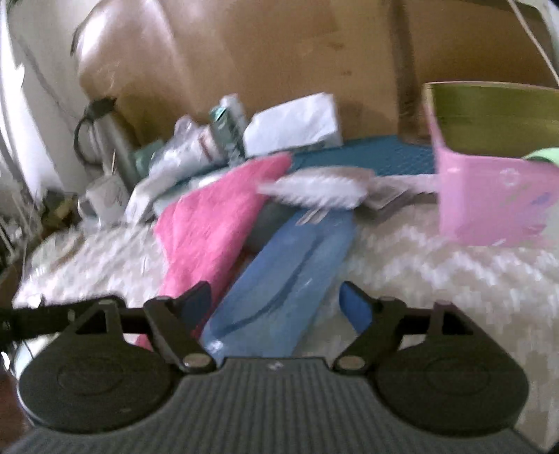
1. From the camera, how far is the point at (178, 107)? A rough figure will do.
The range from the camera to the point at (178, 107) is 52 cm.
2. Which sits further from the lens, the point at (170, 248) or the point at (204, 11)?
Of the two, the point at (204, 11) and the point at (170, 248), the farther is the point at (204, 11).
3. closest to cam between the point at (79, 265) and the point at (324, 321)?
Measured from the camera, the closer of the point at (79, 265) and the point at (324, 321) is the point at (324, 321).
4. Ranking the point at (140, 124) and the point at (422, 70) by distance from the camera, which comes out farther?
Between the point at (140, 124) and the point at (422, 70), the more distant from the lens is the point at (140, 124).
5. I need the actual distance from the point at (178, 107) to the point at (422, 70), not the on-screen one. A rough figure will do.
A straight line from the point at (178, 107) to the point at (422, 70) would be 50 cm long.
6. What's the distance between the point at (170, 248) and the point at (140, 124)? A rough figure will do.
The direct distance between the point at (170, 248) and the point at (140, 124) works out to 49 cm.
